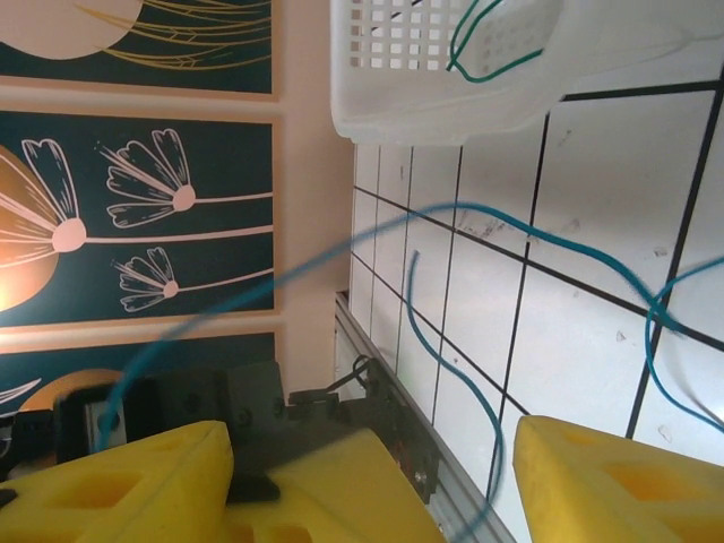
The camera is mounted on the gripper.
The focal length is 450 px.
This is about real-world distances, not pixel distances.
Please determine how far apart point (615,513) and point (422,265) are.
Roughly 39.4 cm in a straight line.
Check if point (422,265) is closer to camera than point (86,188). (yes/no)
yes
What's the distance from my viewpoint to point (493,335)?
Maybe 33.3 cm.
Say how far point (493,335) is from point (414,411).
~17.8 cm
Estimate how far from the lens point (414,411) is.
Maybe 47.5 cm.
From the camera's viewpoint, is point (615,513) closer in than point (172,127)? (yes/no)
yes
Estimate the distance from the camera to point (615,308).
The camera is 22.7 cm from point (615,308).
